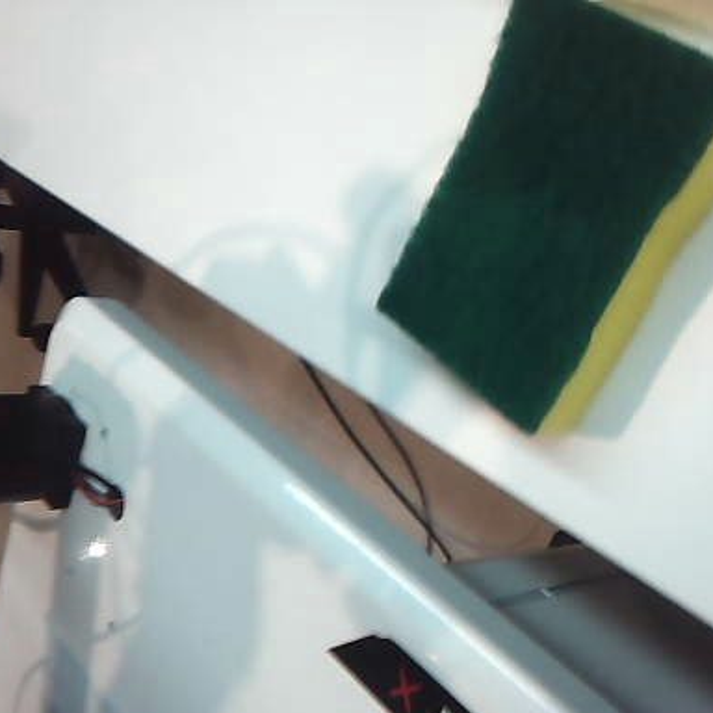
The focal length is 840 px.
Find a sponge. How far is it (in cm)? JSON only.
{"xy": [580, 207], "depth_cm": 22.3}
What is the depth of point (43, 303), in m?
2.125
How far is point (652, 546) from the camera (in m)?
0.243
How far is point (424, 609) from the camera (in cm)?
31.6
